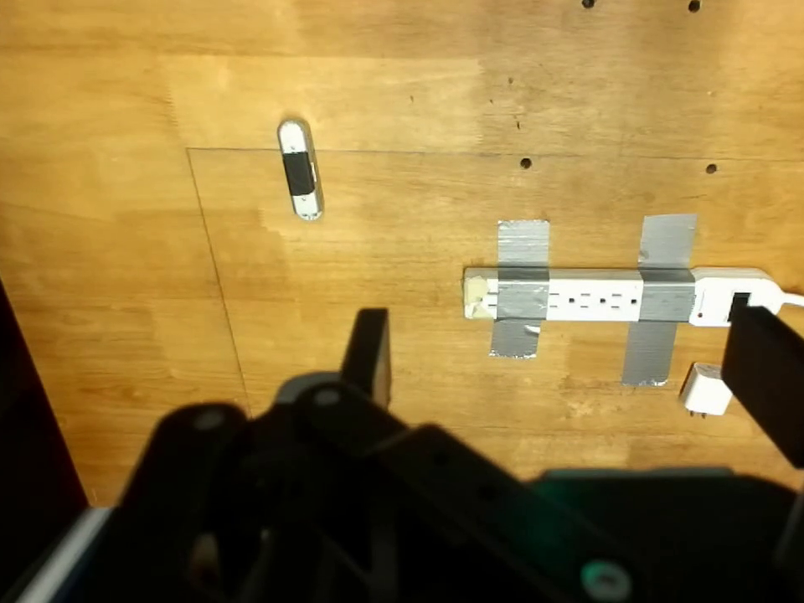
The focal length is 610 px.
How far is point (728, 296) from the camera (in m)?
0.567
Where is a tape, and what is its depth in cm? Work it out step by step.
Pixel: (520, 233)
Endpoints: (499, 287), (548, 290)
Apparent size = sqrt((548 - 499)**2 + (290 - 287)**2) = 49 px
Actual size ~ 4.6 cm
Depth = focal length * actual size / apparent size = 610 * 4.6 / 49 = 57.3 cm
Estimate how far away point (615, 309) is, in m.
0.575
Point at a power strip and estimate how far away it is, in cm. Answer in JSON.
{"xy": [595, 296], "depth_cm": 57.0}
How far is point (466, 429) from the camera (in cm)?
68.8
